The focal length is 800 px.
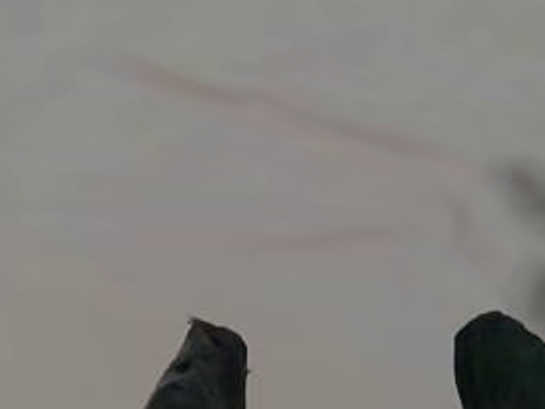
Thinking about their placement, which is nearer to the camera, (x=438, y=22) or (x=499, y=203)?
(x=499, y=203)

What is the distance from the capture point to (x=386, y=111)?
0.427 metres

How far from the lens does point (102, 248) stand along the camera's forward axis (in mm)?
384

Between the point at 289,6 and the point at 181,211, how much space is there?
17.6 cm

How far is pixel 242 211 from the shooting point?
0.390 meters

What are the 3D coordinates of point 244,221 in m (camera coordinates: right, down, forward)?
(-0.014, 0.008, 0.386)

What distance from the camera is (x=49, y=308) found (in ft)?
1.184

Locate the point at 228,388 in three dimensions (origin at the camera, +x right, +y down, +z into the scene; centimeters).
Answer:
(-0.5, 2.1, 8.9)

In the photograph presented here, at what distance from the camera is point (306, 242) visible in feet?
1.217

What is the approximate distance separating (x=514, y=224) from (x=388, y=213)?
58mm

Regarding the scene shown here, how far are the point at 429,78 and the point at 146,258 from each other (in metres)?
0.184

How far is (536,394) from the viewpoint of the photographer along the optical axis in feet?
0.268

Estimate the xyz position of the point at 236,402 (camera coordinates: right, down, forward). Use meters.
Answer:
(-0.004, 0.023, 0.093)

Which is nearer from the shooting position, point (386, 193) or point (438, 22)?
point (386, 193)

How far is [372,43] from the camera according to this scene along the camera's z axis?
0.470m

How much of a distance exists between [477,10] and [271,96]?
0.448ft

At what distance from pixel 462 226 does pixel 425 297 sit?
4.4 cm

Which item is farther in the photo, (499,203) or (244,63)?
(244,63)

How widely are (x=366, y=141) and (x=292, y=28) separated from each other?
0.112m

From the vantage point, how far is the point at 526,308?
0.331 meters

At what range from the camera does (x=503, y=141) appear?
401 mm
